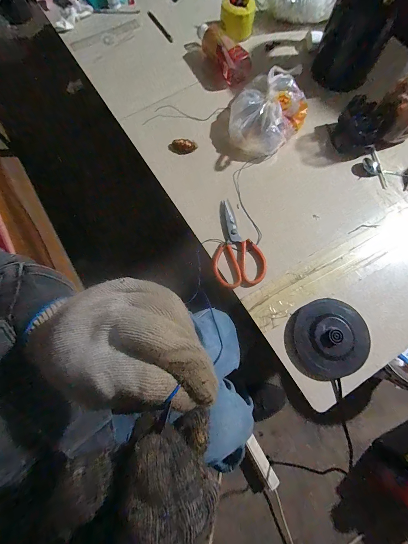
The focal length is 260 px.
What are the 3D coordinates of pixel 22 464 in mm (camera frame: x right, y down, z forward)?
(-135, 143, 195)

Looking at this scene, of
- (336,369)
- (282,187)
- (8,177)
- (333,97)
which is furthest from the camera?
(8,177)

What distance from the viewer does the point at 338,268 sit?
545 mm

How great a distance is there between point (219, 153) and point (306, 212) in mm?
250

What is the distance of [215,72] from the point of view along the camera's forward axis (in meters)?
0.672

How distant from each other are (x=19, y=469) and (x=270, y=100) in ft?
2.300

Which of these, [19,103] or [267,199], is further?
[19,103]

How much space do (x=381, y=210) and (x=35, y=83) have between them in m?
1.282

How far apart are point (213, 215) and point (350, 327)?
0.352m

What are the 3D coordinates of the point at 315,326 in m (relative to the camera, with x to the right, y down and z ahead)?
(0.211, 0.103, 0.497)

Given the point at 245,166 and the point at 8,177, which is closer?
the point at 245,166

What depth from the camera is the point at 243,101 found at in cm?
60.5

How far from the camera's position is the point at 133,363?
0.480 feet

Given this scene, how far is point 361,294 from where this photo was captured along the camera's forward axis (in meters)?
0.529

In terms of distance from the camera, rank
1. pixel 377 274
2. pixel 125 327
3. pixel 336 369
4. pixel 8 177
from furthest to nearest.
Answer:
pixel 8 177
pixel 377 274
pixel 336 369
pixel 125 327

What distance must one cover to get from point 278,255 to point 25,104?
45.56 inches

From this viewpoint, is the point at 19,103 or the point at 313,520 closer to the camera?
the point at 313,520

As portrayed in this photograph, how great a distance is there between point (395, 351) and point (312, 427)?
0.473 meters

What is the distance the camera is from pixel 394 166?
0.602m

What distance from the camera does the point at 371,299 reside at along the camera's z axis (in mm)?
526

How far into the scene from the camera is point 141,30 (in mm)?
760

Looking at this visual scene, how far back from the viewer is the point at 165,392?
0.148 m

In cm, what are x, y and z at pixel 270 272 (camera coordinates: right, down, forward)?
(13.7, 0.2, 54.3)
